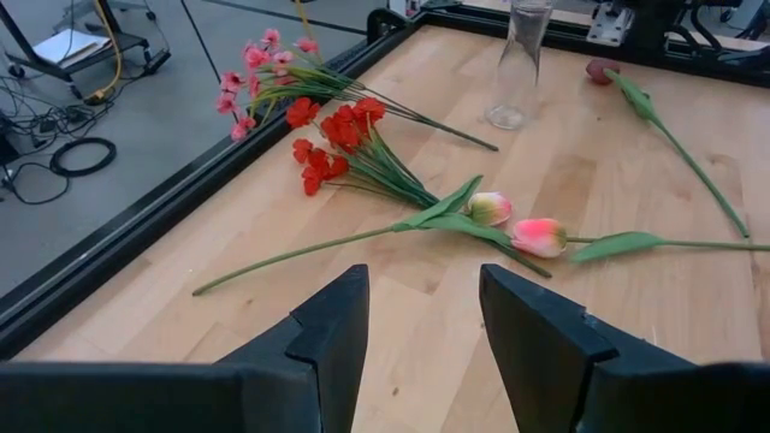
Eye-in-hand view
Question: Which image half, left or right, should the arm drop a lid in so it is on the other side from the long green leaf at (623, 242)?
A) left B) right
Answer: A

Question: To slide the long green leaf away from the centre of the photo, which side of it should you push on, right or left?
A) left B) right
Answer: A

